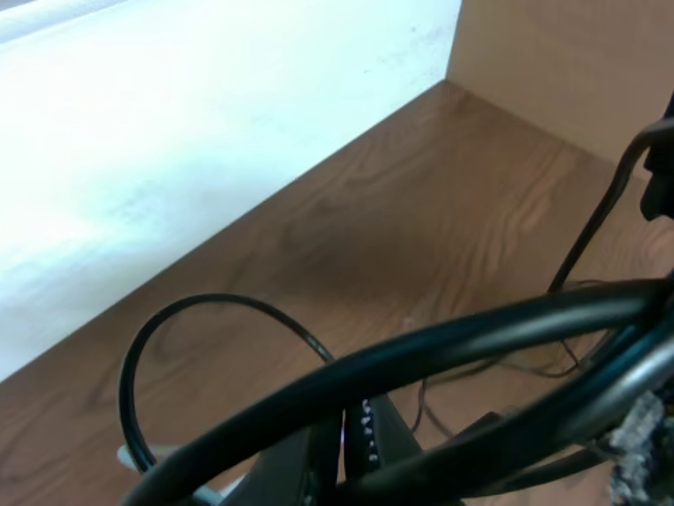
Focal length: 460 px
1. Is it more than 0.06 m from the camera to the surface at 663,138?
yep
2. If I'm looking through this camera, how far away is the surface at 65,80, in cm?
Looks like 41.4 cm.
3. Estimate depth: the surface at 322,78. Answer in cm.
I'd say 68.7 cm.
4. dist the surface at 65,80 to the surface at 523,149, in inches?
I'd say 29.6 in.
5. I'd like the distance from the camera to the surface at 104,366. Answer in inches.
The camera is 22.4 in from the surface at 104,366.
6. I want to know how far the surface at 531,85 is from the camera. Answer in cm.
The camera is 86.6 cm from the surface at 531,85.
